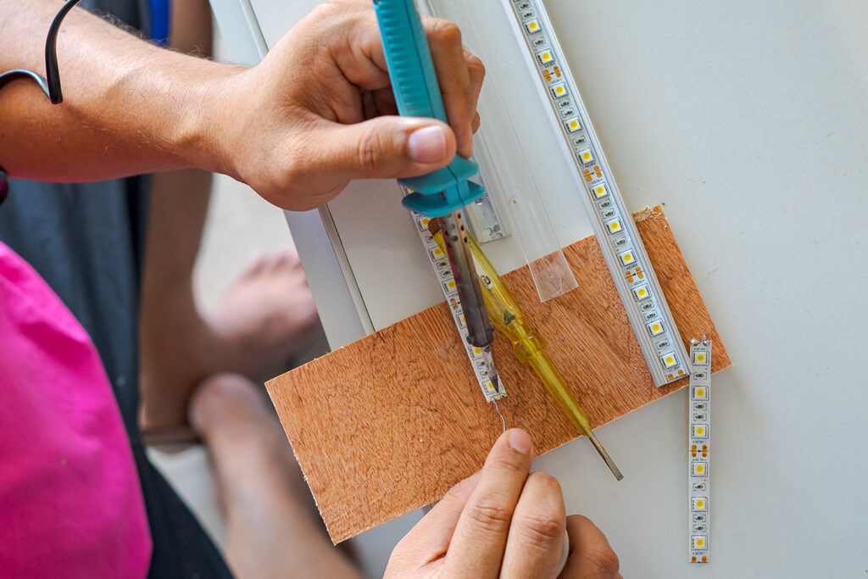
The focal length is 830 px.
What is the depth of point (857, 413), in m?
0.36
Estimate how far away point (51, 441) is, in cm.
40.9
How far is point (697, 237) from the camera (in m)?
0.38
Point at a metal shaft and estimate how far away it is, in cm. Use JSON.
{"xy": [469, 291], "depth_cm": 34.3}
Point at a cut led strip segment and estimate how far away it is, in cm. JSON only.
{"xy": [699, 450], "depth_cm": 36.7}
